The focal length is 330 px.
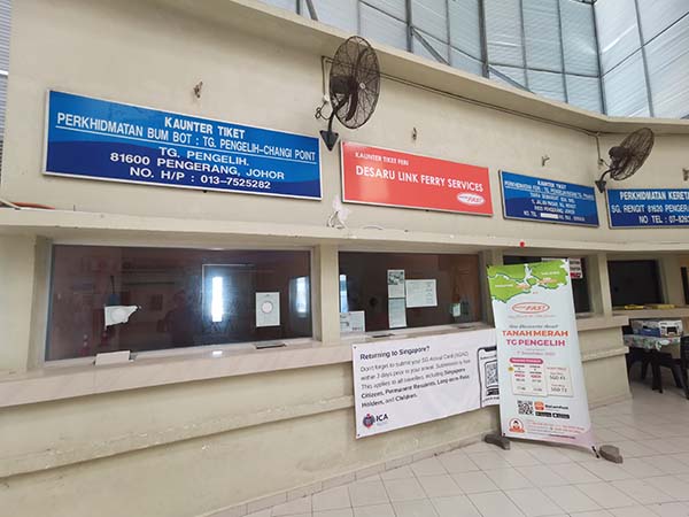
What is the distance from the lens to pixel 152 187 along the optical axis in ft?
7.05

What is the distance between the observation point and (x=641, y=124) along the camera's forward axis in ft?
14.0

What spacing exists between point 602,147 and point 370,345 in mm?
4342

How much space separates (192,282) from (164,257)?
0.24 metres

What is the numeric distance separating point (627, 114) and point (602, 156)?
337 centimetres

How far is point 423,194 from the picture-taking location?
10.1 feet

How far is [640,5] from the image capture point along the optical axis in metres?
6.26

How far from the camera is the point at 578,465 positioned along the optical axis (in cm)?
261

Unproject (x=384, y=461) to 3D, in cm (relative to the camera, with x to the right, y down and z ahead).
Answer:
(32, 163, 262)

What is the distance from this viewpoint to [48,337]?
195cm

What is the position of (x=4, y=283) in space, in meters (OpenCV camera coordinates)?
(-1.89, 0.14, 1.80)

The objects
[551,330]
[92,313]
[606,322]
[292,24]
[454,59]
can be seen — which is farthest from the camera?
[454,59]

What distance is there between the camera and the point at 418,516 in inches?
82.0

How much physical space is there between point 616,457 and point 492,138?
3.15 meters

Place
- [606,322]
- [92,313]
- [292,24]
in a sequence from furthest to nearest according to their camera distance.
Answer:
[606,322] > [292,24] > [92,313]

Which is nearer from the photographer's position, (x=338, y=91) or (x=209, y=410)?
(x=209, y=410)

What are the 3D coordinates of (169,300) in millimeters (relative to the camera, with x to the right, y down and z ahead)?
(-1215, 291, 2260)

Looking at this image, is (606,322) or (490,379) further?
(606,322)

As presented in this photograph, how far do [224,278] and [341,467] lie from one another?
1.68 meters

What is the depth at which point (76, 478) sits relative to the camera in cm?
181

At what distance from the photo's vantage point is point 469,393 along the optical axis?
2.97 meters

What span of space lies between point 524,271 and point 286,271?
2192mm

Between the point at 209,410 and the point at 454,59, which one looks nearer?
the point at 209,410
